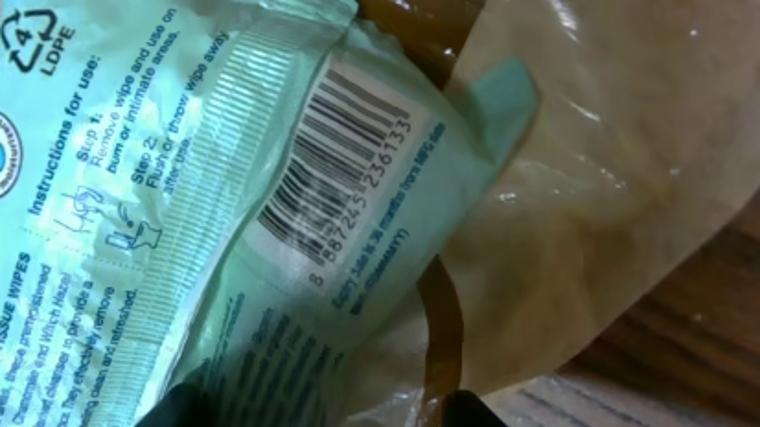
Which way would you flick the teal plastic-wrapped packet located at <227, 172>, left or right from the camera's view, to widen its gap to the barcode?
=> Left
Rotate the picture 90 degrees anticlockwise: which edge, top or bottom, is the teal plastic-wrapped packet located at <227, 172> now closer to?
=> Bottom
